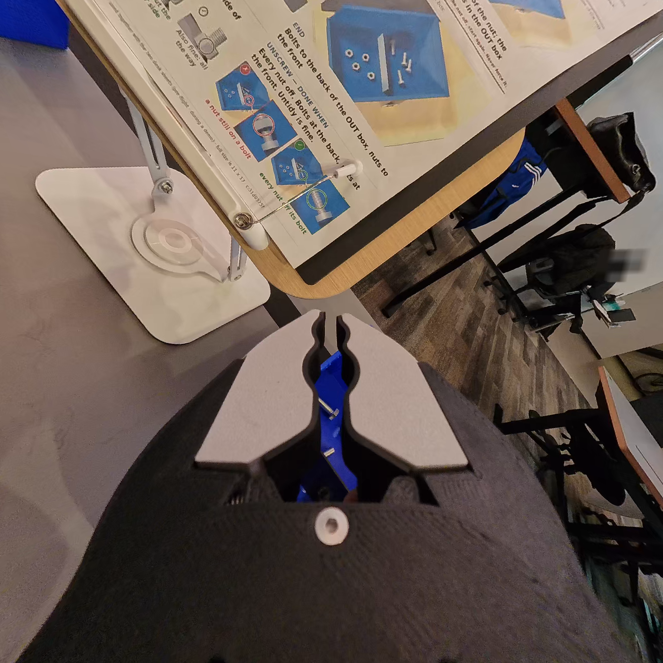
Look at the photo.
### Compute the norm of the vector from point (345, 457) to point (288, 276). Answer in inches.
6.1

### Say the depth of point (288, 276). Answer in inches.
8.2

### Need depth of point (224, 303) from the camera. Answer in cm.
34.8

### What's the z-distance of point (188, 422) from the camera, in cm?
7.3

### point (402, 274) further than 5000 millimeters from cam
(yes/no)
No

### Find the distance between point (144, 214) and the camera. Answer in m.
0.331

